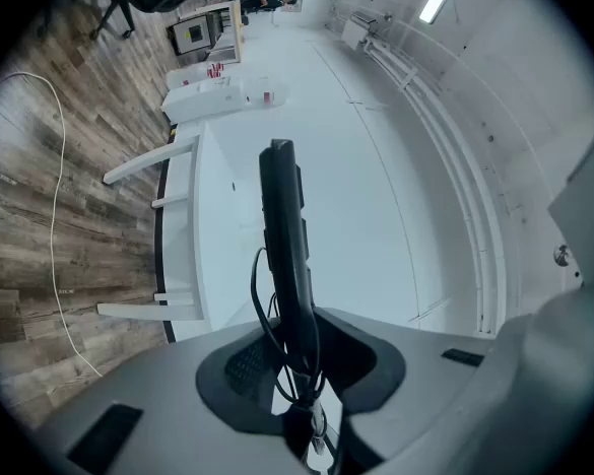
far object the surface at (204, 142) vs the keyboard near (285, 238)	the surface at (204, 142)
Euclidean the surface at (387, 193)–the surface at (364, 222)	17 in
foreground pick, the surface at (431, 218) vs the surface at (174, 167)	the surface at (174, 167)
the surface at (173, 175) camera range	44 in
